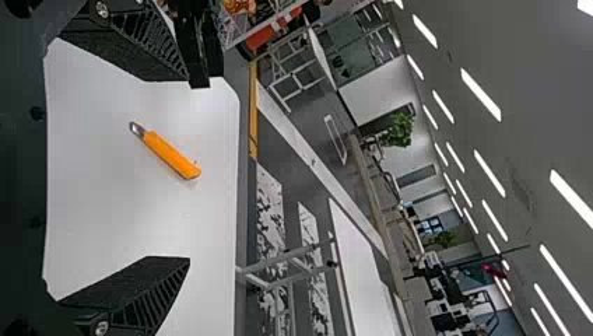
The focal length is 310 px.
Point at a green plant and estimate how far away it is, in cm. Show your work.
Location: (396, 136)
Edges: (396, 114), (396, 144)
Apparent span = 144 − 114 = 30 px
Actual span ≈ 80.6 cm
Depth = focal length × actual span / apparent span = 310 × 80.6 / 30 = 832.9 cm
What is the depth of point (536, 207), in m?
4.763
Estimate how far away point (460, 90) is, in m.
5.746
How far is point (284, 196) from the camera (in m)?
2.834
